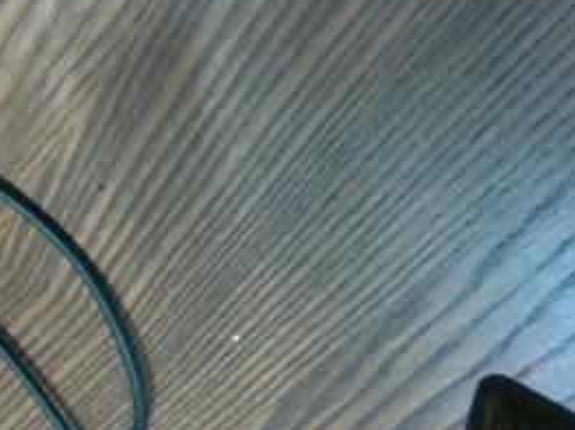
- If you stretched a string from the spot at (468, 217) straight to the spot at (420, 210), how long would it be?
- approx. 10 mm
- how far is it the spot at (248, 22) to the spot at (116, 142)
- approx. 47 mm
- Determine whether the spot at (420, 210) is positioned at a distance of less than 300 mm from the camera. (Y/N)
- Y
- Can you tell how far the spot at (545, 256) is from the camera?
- approx. 177 mm
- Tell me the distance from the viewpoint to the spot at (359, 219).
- approx. 179 mm
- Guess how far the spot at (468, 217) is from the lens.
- approx. 175 mm
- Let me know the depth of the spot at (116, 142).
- approx. 178 mm
